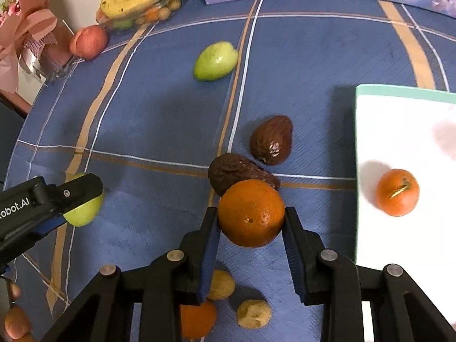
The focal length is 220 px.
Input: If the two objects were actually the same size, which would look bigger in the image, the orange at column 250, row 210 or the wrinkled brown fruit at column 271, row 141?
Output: the orange
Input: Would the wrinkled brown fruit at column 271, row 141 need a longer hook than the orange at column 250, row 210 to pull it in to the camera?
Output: yes
